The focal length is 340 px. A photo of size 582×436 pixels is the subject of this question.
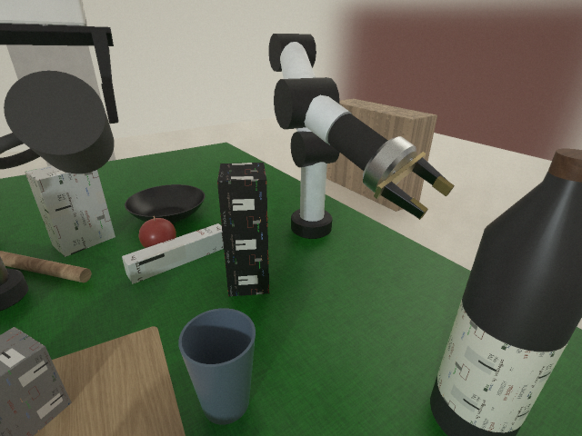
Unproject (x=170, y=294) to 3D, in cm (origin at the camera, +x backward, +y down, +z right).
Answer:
(-57.0, 12.9, -20.2)

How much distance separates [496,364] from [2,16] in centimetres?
50.7

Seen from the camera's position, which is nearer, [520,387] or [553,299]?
[553,299]

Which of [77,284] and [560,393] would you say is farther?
[77,284]

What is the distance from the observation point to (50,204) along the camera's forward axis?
614 mm

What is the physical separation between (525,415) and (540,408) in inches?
4.01

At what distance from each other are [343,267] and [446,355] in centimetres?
29.4

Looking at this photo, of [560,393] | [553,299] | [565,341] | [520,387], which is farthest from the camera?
[560,393]

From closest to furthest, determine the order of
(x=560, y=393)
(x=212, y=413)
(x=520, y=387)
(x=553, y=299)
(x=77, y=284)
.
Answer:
(x=553, y=299) < (x=520, y=387) < (x=212, y=413) < (x=560, y=393) < (x=77, y=284)

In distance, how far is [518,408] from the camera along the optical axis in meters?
0.32

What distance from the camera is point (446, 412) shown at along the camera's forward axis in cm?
36.8

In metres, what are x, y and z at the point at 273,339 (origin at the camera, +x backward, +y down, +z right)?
(-0.489, 0.175, -0.026)

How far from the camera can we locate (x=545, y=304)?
10.32 inches

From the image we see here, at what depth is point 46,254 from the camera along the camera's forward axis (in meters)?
0.67

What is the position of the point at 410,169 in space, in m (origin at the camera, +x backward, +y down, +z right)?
(-0.444, -0.064, 0.156)

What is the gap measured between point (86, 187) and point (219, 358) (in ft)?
1.49

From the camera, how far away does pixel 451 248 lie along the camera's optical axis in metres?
2.15

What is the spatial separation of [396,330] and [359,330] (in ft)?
0.18

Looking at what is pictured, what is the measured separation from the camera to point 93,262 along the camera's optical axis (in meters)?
0.65

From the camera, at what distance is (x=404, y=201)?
40.7 centimetres

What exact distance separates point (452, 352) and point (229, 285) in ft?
1.11

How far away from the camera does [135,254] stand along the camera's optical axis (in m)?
0.60

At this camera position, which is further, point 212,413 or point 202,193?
point 202,193
